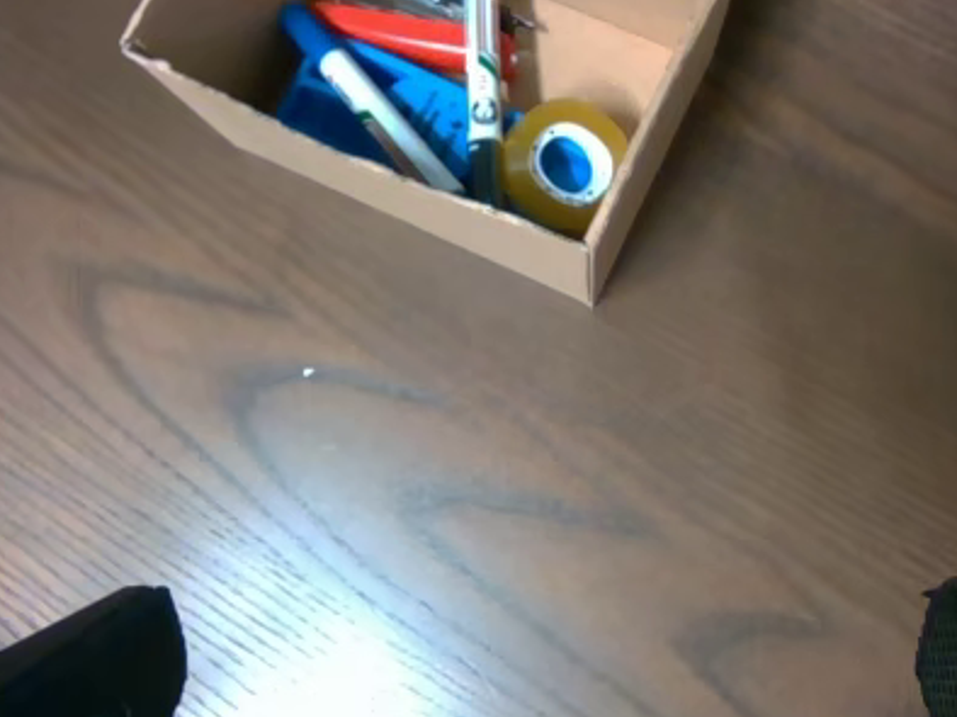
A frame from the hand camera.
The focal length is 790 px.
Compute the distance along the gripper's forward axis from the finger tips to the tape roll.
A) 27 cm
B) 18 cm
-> A
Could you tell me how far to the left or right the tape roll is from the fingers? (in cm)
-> Right 1 cm.
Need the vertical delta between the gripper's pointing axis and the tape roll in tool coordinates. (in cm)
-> Up 1 cm.
